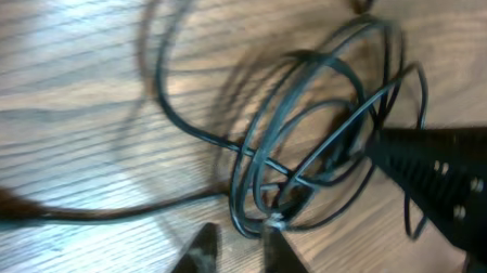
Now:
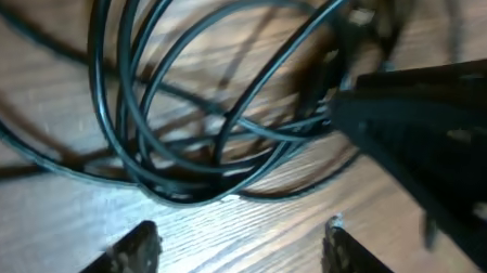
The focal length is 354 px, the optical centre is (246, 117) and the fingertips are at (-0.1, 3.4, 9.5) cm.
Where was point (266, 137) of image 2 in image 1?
[305, 185]
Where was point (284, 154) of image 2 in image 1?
[312, 197]
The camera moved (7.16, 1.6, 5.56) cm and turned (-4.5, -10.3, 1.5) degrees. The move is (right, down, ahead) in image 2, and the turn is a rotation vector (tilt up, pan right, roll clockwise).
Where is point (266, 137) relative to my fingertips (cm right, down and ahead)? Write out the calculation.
Same point in image 1: (305, 185)
Lens distortion: small
With the camera's turn undone = (305, 185) rotated by (4.5, 10.3, -1.5) degrees = (374, 157)
Parallax in x = 374 - 266 = 108 px
Pixels from centre = 374 - 246 = 128 px
Depth = (focal length · move right - pixels from centre · move ahead) / parallax = (354 · 7.16 - 128 · 5.56) / 108 = (2534.64 - 711.68) / 108 = 1822.96 / 108 = 16.9 cm
Right of the camera = (x - centre x) · depth / focal length = (266 - 246) · 16.9 / 354 = 1.0 cm
Down from the camera = (y - centre y) · depth / focal length = (137 - 117) · 16.9 / 354 = 1.0 cm
Offset = (right, down, depth) - fingertips = (1.0, 1.0, 16.9) - (-0.1, 3.4, 9.5) = (1.1, -2.4, 7.4) cm
Between the fingers? no
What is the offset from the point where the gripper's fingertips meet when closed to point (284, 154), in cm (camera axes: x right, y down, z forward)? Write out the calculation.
Same point in image 1: (312, 197)
Lens distortion: small
With the camera's turn undone = (312, 197) rotated by (4.5, 10.3, -1.5) degrees = (381, 169)
Parallax in x = 381 - 284 = 97 px
Pixels from centre = 381 - 246 = 135 px
Depth = (focal length · move right - pixels from centre · move ahead) / parallax = (354 · 7.16 - 135 · 5.56) / 97 = (2534.64 - 750.6) / 97 = 1784.04 / 97 = 18.4 cm
Right of the camera = (x - centre x) · depth / focal length = (284 - 246) · 18.4 / 354 = 2.0 cm
Down from the camera = (y - centre y) · depth / focal length = (154 - 117) · 18.4 / 354 = 1.9 cm
Offset = (right, down, depth) - fingertips = (2.0, 1.9, 18.4) - (-0.1, 3.4, 9.5) = (2.1, -1.5, 8.9) cm
Between the fingers? no
